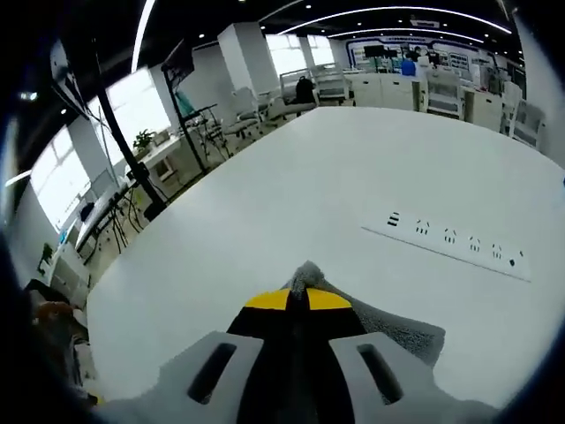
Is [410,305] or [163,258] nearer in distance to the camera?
[410,305]

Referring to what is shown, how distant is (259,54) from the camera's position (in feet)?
10.214

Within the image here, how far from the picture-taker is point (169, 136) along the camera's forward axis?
2.116 meters

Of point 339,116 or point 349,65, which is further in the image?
point 349,65

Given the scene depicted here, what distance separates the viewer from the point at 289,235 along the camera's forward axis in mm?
252

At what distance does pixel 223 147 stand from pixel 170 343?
3.197m

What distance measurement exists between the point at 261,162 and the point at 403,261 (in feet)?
1.267

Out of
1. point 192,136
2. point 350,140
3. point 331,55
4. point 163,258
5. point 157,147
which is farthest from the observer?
point 331,55

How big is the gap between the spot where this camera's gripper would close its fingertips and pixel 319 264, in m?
0.082

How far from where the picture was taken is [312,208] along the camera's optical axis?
0.282m

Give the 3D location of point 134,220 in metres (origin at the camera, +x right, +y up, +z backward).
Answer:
(-2.630, -0.240, -2.282)

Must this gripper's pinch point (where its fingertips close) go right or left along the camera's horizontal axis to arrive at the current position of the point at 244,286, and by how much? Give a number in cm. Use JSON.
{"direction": "left", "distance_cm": 6.9}

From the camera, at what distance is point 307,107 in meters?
2.035

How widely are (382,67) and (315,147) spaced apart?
18.364 feet

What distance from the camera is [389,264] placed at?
179mm

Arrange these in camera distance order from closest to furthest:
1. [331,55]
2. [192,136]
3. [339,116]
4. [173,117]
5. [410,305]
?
[410,305] < [339,116] < [192,136] < [173,117] < [331,55]

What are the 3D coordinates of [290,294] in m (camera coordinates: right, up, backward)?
(-0.001, -0.054, -0.106)

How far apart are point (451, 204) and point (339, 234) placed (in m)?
0.185

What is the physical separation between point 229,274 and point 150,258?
0.214 m

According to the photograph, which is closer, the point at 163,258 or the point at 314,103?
the point at 163,258

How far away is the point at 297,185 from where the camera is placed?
33.9cm

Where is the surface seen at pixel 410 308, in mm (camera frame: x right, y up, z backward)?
(115, -100, -134)

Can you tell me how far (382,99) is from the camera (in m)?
1.841

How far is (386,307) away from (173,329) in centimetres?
25.6

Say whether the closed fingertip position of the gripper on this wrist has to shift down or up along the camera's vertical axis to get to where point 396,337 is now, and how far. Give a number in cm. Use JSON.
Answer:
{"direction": "down", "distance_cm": 5.1}

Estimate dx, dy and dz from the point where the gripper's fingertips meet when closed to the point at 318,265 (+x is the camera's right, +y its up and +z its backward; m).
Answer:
(0.018, -0.013, -0.078)

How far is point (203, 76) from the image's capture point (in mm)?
3297
